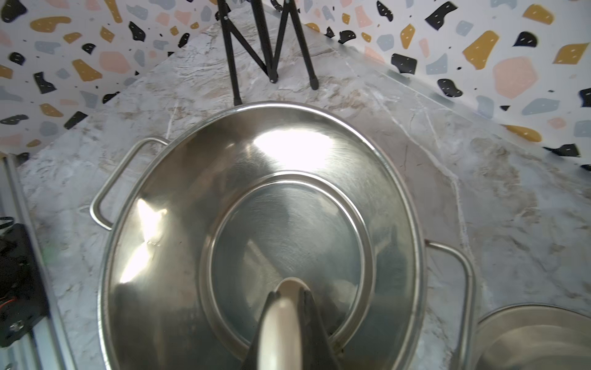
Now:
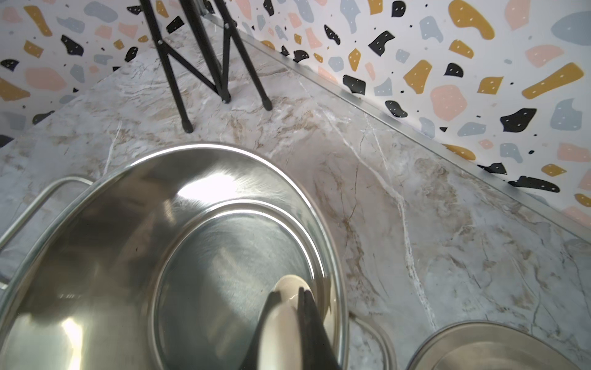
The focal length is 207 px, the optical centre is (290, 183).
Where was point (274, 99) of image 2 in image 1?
[321, 79]
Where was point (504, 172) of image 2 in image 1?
[577, 154]
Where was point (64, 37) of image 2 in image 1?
[131, 23]
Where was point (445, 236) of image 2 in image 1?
[504, 217]
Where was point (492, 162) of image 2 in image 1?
[563, 143]
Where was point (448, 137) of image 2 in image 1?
[509, 116]
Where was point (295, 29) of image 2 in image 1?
[344, 8]
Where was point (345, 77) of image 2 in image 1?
[395, 56]
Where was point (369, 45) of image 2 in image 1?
[426, 19]
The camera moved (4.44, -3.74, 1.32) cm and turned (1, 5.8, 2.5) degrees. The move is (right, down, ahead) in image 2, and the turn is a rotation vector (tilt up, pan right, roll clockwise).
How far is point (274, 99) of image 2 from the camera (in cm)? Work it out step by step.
Same point in image 1: (321, 79)
Lens distortion: small, but non-square pixels can throw off triangulation
Estimated depth ≈ 44.7 cm
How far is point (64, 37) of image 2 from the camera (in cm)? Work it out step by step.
Same point in image 1: (131, 23)
Lens distortion: small, but non-square pixels can throw off triangulation
Estimated depth ≈ 46.1 cm
